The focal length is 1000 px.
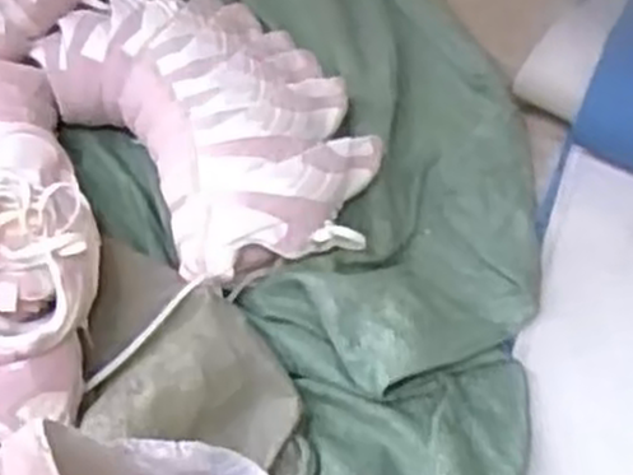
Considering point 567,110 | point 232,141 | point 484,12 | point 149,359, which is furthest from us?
point 484,12

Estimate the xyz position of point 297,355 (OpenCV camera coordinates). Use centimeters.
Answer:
(-1.7, 10.2, 85.7)

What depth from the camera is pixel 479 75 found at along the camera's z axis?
1.060 metres

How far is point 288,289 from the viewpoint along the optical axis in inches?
33.80

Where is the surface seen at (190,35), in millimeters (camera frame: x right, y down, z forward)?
(-124, -199, 973)

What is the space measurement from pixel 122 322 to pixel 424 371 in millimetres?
269

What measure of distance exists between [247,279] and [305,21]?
358 millimetres

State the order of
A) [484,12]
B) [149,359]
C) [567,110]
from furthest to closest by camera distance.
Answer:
1. [484,12]
2. [567,110]
3. [149,359]

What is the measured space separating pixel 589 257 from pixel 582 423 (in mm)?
158

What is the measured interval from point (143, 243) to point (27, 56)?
234mm

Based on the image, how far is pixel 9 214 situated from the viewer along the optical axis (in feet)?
2.625

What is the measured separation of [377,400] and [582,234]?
0.877 feet

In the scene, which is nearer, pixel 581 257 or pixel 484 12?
pixel 581 257

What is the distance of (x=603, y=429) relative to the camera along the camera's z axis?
0.869 meters

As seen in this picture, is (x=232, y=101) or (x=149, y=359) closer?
(x=149, y=359)

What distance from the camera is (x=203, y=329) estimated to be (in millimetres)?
814

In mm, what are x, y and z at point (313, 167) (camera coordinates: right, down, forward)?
(-2, -61, 873)

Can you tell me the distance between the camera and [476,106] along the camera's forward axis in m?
1.040

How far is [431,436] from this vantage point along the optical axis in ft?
2.642

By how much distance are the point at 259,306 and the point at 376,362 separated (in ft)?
0.377

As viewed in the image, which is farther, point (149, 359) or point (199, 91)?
point (199, 91)

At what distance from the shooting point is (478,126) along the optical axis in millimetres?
1018

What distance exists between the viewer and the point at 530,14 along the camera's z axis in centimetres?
114.9
